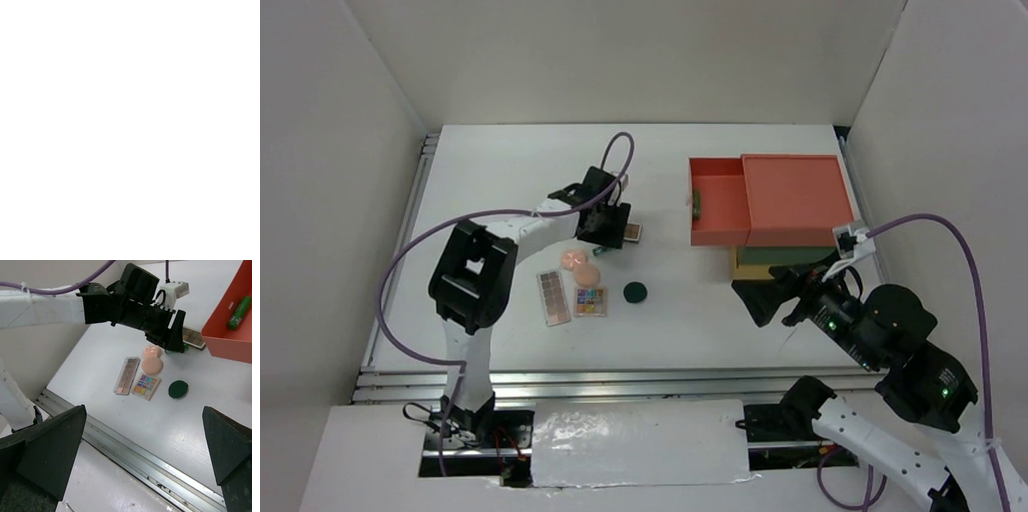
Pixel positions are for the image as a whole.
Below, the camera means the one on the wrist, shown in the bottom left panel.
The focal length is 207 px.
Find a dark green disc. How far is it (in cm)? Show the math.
Position in the image: (178, 388)
Opposite edges: (168, 389), (188, 389)
Size in the image = 188 − 168 = 20 px
Physical size ≈ 5.1 cm
Depth = focal length × physical size / size in the image = 207 × 5.1 / 20 = 52.8 cm
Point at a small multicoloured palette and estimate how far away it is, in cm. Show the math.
Position in the image: (146, 386)
Opposite edges: (140, 396), (150, 376)
Size in the image = √((150 − 140)² + (396 − 376)²) = 22 px
Physical size ≈ 6.4 cm
Depth = focal length × physical size / size in the image = 207 × 6.4 / 22 = 60.2 cm
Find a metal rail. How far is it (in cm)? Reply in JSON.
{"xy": [136, 455], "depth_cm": 50.5}
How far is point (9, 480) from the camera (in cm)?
7.3
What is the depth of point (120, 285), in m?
0.394
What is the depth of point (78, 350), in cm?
84.1
